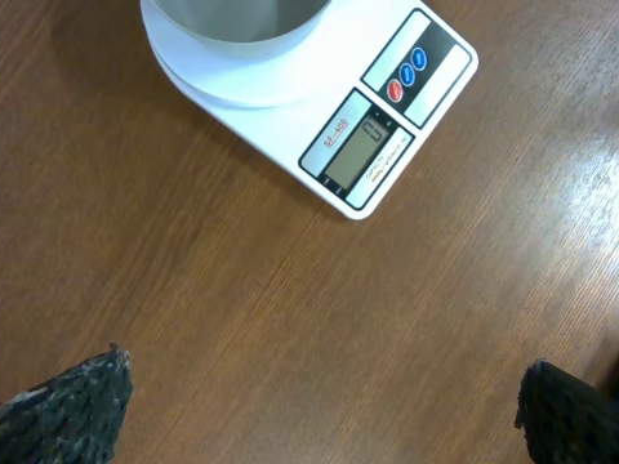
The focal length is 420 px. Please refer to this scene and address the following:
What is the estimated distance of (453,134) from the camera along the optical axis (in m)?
0.308

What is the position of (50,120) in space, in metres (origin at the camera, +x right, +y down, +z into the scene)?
(-0.186, -0.080, 0.310)

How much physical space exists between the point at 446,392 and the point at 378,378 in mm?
52

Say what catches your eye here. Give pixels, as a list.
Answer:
- white bowl [235,19]

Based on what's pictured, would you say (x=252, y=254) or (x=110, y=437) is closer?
(x=110, y=437)

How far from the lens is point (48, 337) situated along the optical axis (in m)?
0.302

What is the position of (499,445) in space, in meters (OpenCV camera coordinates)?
(0.140, 0.157, 0.298)

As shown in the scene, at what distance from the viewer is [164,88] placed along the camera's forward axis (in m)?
0.311

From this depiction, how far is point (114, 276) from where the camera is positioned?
30.4cm

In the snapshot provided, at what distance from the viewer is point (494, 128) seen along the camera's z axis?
309 millimetres

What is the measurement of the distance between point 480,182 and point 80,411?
0.961 feet

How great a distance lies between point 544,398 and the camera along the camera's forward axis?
0.087 m

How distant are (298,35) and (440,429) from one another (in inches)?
11.10

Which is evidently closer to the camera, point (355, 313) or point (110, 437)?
point (110, 437)

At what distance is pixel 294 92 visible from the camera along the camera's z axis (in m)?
0.276

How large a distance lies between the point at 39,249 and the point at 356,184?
0.229 meters

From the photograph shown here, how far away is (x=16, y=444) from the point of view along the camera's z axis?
6.4 centimetres
